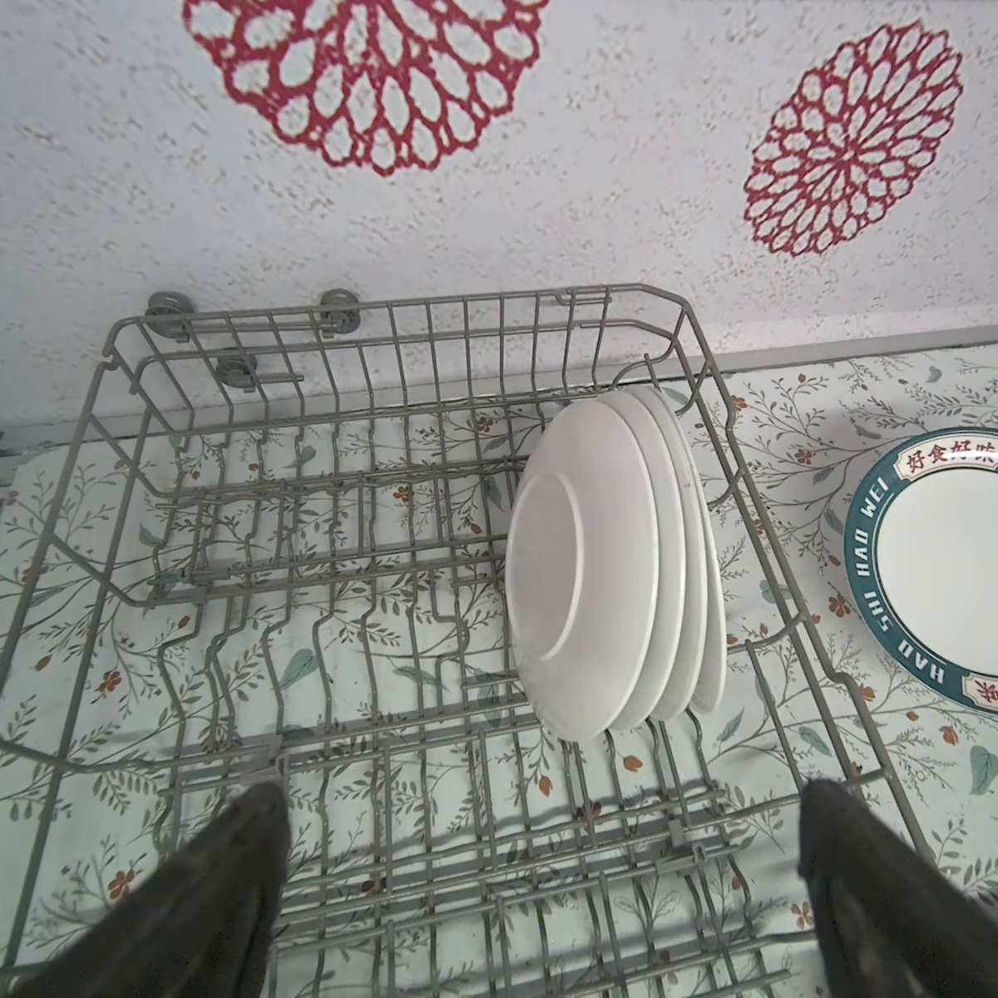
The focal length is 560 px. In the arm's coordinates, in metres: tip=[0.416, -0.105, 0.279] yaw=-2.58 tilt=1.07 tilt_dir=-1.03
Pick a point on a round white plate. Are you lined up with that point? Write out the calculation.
Round white plate: pixel (644, 427)
Where the gripper would land if lowered vertically: (525, 880)
Offset right in the picture: about 0.052 m
Offset up in the picture: about 0.168 m
Picture right, in the arm's axes = (cos(yaw), sin(yaw)) = (cos(-2.58), sin(-2.58)) = (-0.846, -0.533)
Picture up, in the arm's axes = (-sin(yaw), cos(yaw)) = (0.533, -0.846)
Move = offset right * picture right + offset up * picture up = 0.052 * (-0.846, -0.533) + 0.168 * (0.533, -0.846) = (0.046, -0.170) m
Target = tip + move = (0.416, -0.105) + (0.046, -0.170) = (0.462, -0.275) m
Length of the move = sqrt(0.046^2 + (-0.170)^2) = 0.176 m
Lined up (within 0.02 m)? 0.176 >= 0.02, so no
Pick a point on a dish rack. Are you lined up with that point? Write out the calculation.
Dish rack: pixel (318, 442)
Where the gripper would land if lowered vertically: (525, 880)
Offset right in the picture: about -0.178 m
Offset up in the picture: about 0.293 m
Picture right, in the arm's axes = (cos(yaw), sin(yaw)) = (cos(-2.58), sin(-2.58)) = (-0.846, -0.533)
Picture up, in the arm's axes = (-sin(yaw), cos(yaw)) = (0.533, -0.846)
Move = offset right * picture right + offset up * picture up = -0.178 * (-0.846, -0.533) + 0.293 * (0.533, -0.846) = (0.307, -0.153) m
Target = tip + move = (0.416, -0.105) + (0.307, -0.153) = (0.723, -0.258) m
Length of the move = sqrt(0.307^2 + (-0.153)^2) = 0.343 m
Lined up (within 0.02 m)? 0.343 >= 0.02, so no
